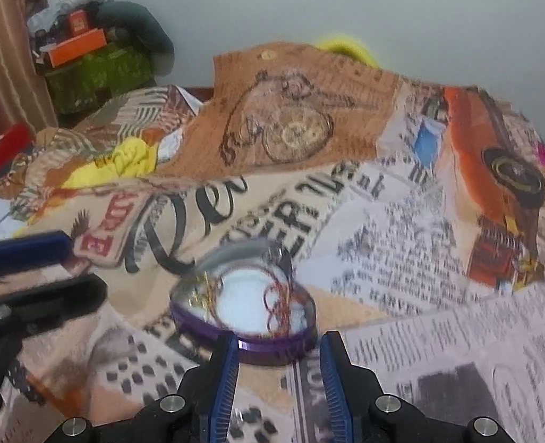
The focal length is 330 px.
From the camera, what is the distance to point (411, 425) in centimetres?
6.3

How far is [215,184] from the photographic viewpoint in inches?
15.41

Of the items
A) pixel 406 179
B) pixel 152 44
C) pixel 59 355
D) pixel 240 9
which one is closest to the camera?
pixel 59 355

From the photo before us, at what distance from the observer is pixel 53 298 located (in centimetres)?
10.5

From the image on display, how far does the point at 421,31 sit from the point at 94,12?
144.7 cm

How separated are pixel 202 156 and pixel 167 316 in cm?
43.2

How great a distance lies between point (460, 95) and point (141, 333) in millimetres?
779

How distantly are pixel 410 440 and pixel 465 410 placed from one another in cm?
17.0

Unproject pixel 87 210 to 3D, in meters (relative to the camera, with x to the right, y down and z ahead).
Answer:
(-0.228, -0.019, 0.360)

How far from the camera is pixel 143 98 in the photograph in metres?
1.044

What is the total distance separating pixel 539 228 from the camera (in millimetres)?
422

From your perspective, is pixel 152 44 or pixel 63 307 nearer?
pixel 63 307

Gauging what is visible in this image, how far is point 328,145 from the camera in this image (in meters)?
0.542

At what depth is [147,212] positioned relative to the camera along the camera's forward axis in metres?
0.345

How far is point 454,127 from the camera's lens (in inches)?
23.63

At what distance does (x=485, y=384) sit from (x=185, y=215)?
0.330m

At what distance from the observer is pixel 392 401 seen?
0.239 feet

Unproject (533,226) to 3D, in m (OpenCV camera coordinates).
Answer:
(0.443, -0.008, 0.429)

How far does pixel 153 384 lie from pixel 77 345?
0.079m

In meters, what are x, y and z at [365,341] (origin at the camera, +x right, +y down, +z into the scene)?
(0.069, 0.088, 0.225)

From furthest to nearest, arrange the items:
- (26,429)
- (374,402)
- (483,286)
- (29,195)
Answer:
1. (29,195)
2. (483,286)
3. (26,429)
4. (374,402)

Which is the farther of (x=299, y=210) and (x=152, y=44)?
(x=152, y=44)

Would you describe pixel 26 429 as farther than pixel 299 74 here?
No
